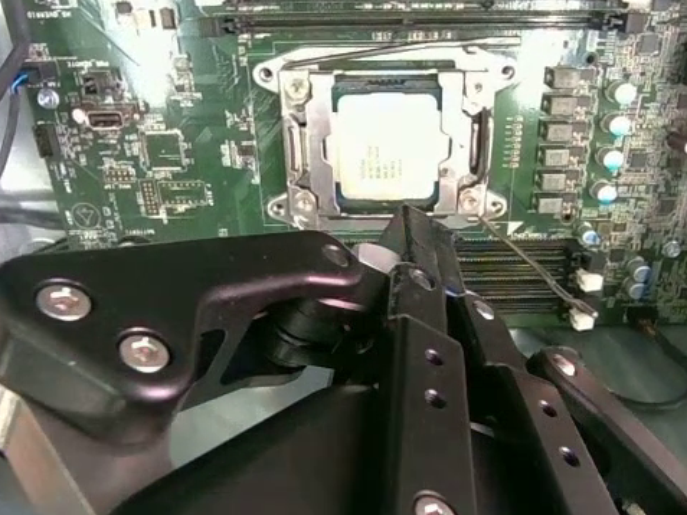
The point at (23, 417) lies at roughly 70 millimetres from the camera.
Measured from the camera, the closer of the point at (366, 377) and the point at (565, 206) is the point at (366, 377).
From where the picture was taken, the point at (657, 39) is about 214 millimetres away.
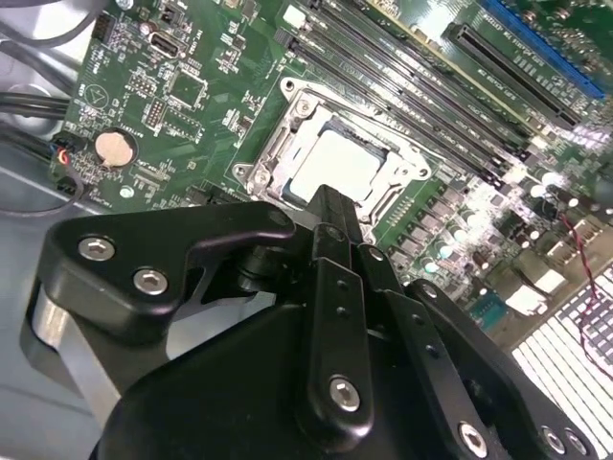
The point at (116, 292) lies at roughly 65 millimetres from the camera.
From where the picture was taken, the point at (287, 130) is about 210 millimetres away.
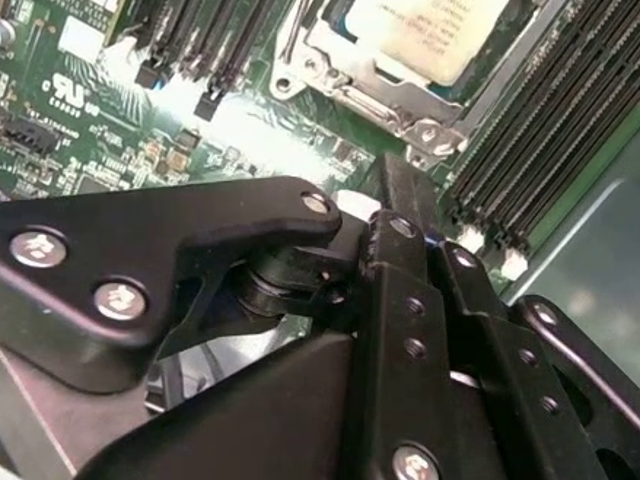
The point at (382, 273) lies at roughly 100 millimetres from the camera.
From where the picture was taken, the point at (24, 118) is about 214 millimetres away.
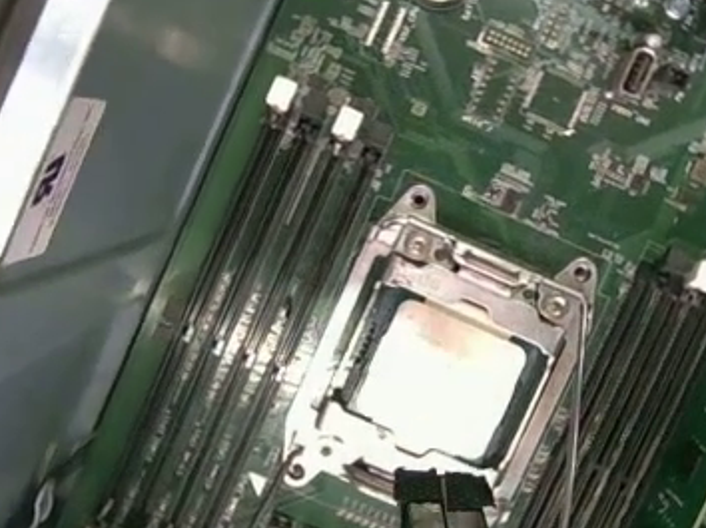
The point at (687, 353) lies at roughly 247 millimetres from the camera.
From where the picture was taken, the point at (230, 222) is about 246 millimetres away.
